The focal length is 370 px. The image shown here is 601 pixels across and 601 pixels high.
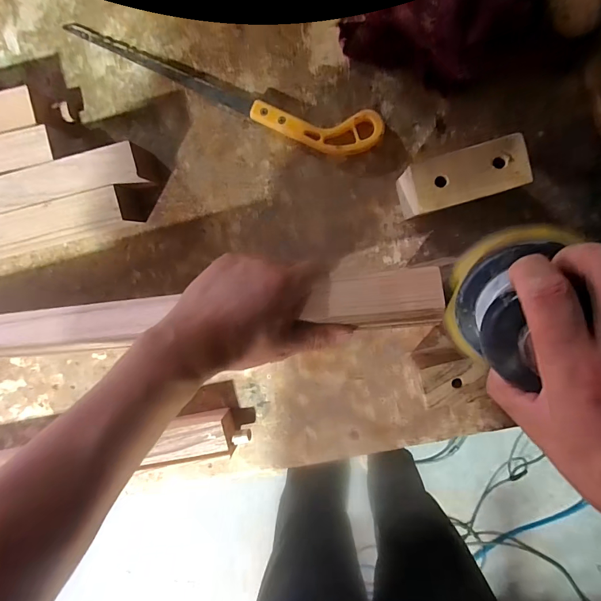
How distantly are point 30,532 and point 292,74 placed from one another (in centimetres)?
42.4

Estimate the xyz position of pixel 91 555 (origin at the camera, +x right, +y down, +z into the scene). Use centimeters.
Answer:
(-76.7, 93.6, 137.1)

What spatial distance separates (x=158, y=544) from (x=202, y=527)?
197 mm

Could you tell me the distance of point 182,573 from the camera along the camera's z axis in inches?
54.15

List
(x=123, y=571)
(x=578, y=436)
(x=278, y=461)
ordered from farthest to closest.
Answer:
(x=123, y=571) > (x=278, y=461) > (x=578, y=436)

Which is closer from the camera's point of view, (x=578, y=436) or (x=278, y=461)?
(x=578, y=436)

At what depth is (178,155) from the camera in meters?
0.400

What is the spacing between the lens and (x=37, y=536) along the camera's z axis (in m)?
0.221

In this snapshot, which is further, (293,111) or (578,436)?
(293,111)

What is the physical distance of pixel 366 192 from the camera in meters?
0.383

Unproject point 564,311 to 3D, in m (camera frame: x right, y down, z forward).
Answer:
(0.133, 0.006, 0.188)

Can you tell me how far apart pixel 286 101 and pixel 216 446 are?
0.366 metres

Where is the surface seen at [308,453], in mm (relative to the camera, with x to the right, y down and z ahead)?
(9, 176, 428)

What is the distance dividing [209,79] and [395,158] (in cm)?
20.7

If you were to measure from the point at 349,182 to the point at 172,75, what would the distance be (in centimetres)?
21.5

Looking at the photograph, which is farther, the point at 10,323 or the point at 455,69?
the point at 10,323

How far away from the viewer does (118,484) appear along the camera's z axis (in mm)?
249

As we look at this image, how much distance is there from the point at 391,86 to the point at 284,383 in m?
0.326

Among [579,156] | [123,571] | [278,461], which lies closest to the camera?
[579,156]

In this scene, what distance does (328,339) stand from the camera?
317 mm

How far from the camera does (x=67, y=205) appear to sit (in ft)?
1.245

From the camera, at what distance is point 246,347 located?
0.284 m

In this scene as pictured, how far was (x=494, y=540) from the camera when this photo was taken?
46.26 inches
